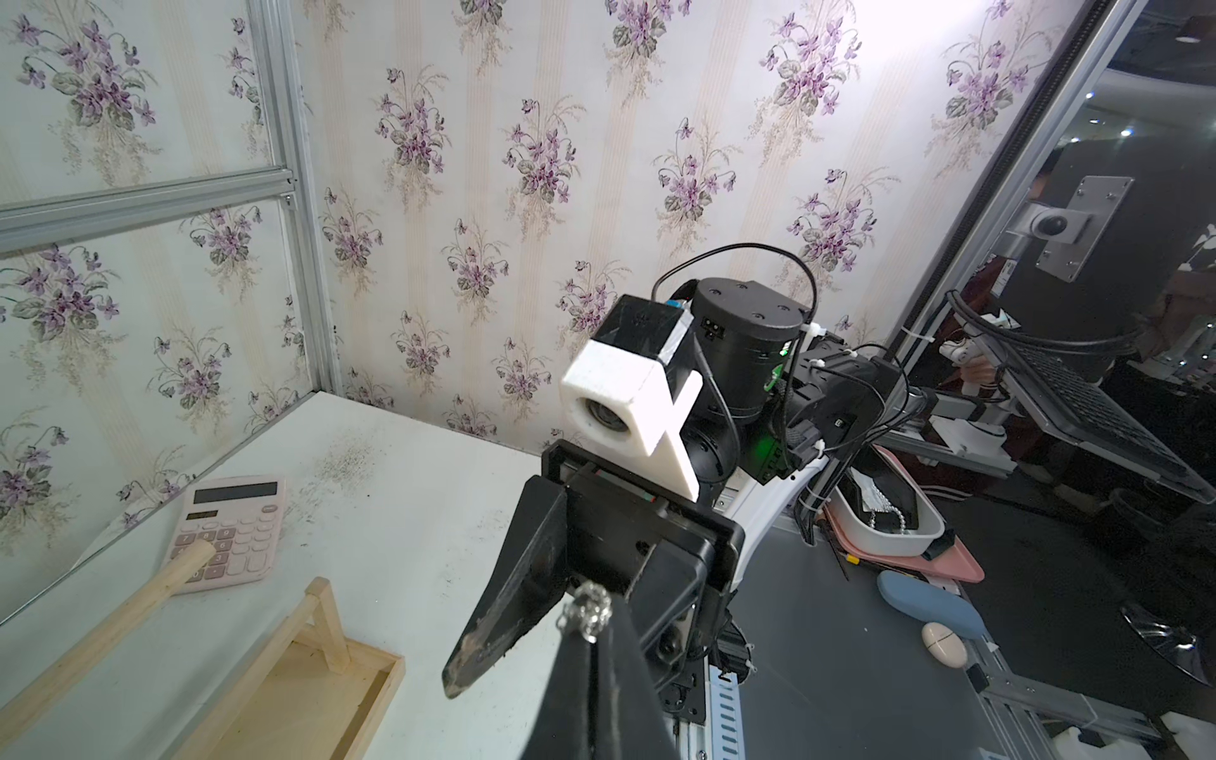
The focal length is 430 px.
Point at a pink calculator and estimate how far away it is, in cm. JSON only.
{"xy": [234, 510], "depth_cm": 60.2}
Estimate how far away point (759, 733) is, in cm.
53.3
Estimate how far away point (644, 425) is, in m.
0.149
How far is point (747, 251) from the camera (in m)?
0.672
